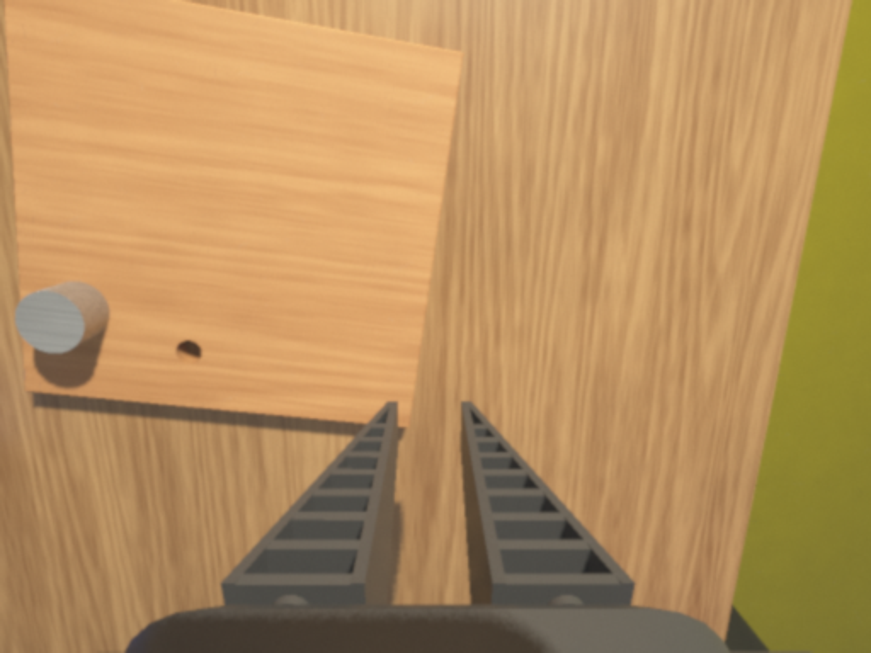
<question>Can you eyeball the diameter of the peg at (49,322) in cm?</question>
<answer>1.9 cm</answer>
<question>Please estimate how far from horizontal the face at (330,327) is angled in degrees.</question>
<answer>0°</answer>
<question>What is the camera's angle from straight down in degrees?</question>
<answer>16°</answer>
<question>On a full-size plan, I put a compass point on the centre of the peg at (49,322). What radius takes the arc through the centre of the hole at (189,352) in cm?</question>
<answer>3.6 cm</answer>
